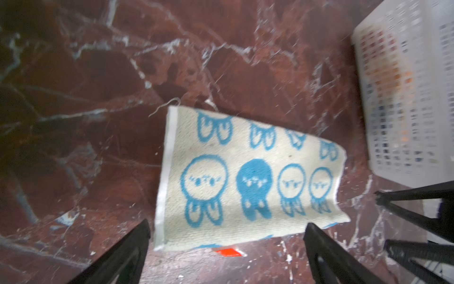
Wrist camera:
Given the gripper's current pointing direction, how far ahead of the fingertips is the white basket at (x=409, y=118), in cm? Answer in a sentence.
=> The approach depth from the fingertips to the white basket at (x=409, y=118) is about 17.3 centimetres.
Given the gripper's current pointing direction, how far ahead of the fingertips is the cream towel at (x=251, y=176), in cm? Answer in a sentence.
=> The approach depth from the fingertips to the cream towel at (x=251, y=176) is about 8.5 centimetres.
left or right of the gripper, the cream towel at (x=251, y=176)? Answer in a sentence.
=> To bring the tool in line with the cream towel at (x=251, y=176), nudge it right.
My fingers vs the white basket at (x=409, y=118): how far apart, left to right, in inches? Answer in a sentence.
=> The sideways correction needed to align the end effector with the white basket at (x=409, y=118) is 11.4 inches right.
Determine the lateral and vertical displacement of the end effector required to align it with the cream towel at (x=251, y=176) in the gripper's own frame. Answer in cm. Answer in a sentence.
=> To line the gripper up with the cream towel at (x=251, y=176) in its own frame, it should move 3.1 centimetres right and 2.8 centimetres down.
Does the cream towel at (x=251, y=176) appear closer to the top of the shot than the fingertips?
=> Yes.
